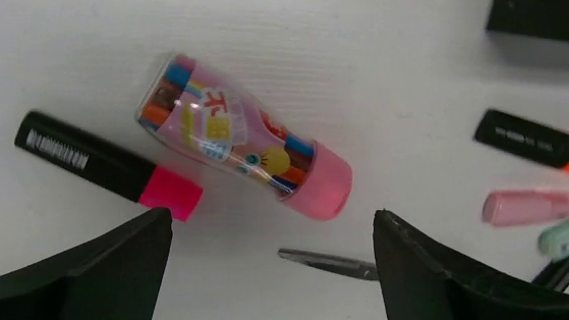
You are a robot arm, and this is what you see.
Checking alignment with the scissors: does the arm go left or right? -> right
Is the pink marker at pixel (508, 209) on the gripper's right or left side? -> right
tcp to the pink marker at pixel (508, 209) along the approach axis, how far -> 0.088 m
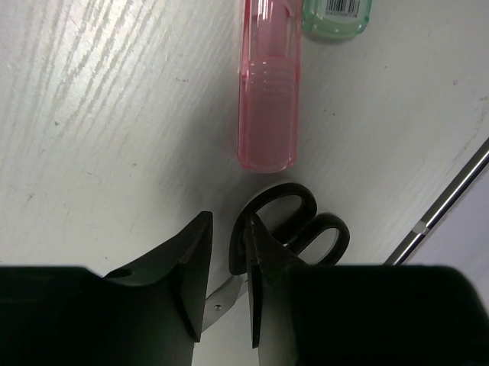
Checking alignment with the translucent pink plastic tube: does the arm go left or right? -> right
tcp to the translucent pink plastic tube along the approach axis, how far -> 0.032 m
